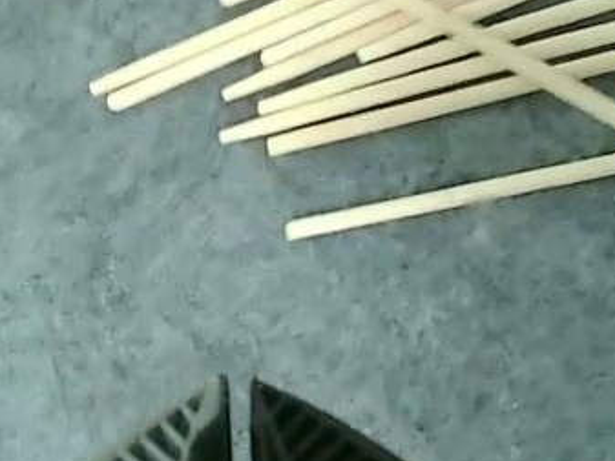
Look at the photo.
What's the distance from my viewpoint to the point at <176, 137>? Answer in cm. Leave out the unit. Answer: 24.3
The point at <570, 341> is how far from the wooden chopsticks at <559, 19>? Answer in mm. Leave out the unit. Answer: 89
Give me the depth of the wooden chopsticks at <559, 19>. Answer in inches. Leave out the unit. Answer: 9.0
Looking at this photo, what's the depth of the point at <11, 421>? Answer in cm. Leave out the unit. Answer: 24.7
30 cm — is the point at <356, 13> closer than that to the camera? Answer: yes
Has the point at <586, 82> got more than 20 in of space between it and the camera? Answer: no
